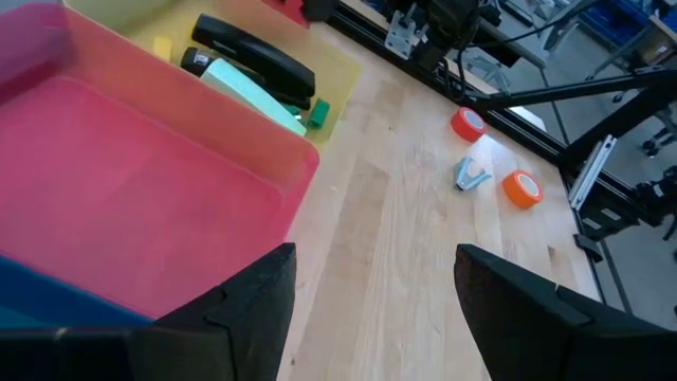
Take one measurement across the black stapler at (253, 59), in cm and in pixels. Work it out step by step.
Physical span ≈ 14.5 cm
Opposite edges: (196, 23), (311, 95)
Apparent span = √((311 − 196)² + (95 − 23)²) = 136 px
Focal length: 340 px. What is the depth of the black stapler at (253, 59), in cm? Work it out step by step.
Depth = focal length × physical span / apparent span = 340 × 14.5 / 136 = 36.2 cm
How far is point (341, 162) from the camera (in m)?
0.419
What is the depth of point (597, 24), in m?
4.472
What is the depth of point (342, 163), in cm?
41.9
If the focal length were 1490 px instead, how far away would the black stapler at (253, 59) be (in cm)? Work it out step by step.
Depth = focal length × physical span / apparent span = 1490 × 14.5 / 136 = 158.9 cm
